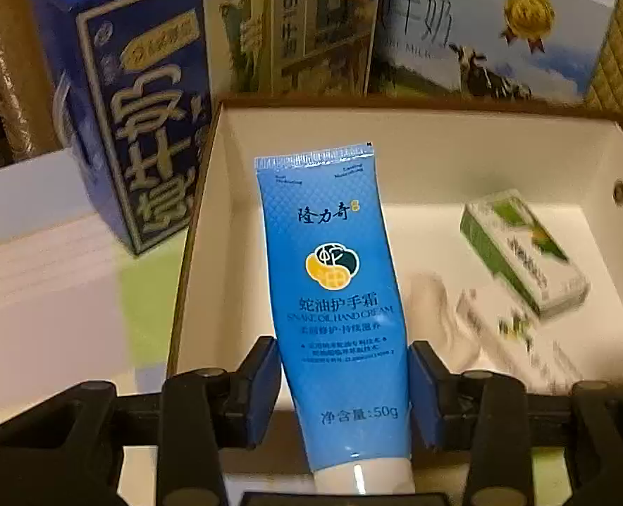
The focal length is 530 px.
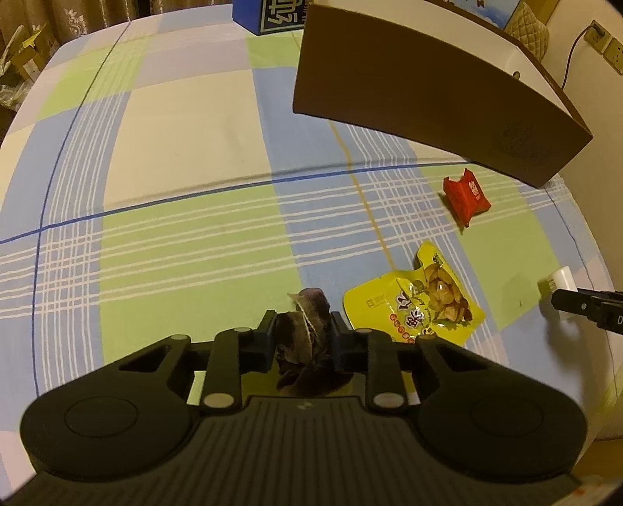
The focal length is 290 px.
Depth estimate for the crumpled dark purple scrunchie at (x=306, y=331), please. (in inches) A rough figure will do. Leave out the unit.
5
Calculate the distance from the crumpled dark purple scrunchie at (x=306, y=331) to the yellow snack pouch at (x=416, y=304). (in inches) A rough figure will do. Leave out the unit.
4
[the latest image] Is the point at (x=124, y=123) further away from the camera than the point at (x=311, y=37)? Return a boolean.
True
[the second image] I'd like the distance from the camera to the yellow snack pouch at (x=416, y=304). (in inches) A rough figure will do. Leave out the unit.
7
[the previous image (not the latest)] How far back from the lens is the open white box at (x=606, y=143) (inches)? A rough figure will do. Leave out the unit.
16
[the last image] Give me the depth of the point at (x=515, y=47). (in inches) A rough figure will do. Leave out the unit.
12
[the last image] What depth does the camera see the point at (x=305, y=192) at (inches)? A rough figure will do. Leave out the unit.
9
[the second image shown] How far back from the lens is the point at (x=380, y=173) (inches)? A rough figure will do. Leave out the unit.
10
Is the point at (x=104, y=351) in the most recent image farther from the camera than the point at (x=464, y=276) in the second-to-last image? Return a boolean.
False
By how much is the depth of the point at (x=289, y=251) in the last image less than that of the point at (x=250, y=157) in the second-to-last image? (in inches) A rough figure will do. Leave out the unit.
9
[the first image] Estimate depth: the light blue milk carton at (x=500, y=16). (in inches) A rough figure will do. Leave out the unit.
16
